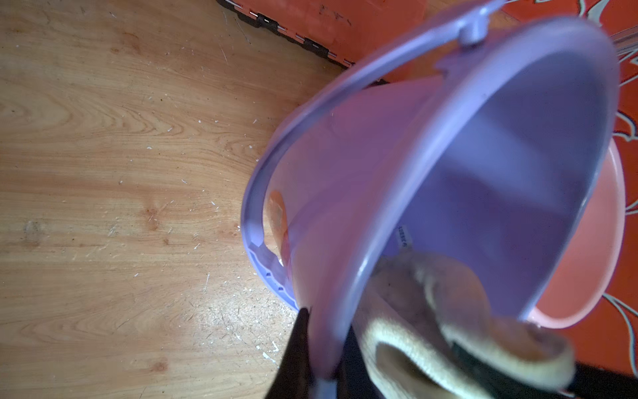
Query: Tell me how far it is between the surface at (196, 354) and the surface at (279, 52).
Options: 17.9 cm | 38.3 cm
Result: 38.3 cm
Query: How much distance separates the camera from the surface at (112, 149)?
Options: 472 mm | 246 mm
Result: 246 mm
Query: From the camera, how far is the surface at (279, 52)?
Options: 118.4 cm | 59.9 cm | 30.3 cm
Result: 30.3 cm
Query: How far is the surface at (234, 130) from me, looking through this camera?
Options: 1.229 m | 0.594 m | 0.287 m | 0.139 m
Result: 0.287 m
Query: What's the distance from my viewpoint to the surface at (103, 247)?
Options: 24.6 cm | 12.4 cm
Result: 24.6 cm
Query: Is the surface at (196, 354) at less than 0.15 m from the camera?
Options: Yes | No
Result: No
